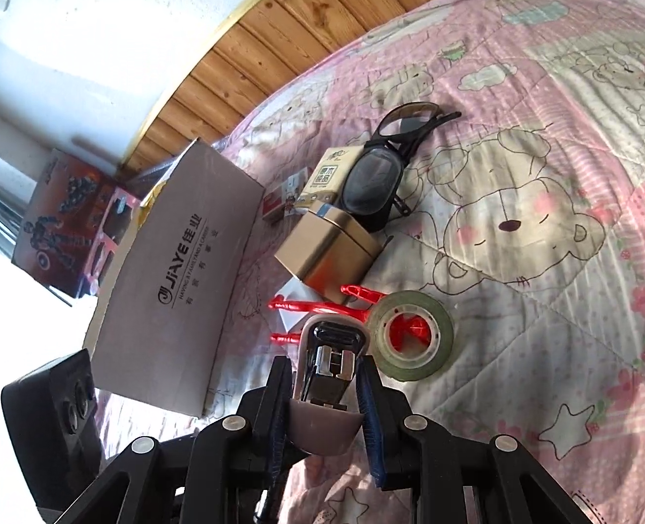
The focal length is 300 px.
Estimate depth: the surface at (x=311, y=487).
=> 15.1 cm
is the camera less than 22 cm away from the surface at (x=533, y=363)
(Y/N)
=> Y
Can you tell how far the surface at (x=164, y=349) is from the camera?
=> 25.3 cm
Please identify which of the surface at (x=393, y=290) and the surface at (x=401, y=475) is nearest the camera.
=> the surface at (x=401, y=475)
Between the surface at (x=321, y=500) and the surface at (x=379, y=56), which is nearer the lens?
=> the surface at (x=321, y=500)
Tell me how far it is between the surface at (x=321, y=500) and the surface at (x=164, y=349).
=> 19.7 cm
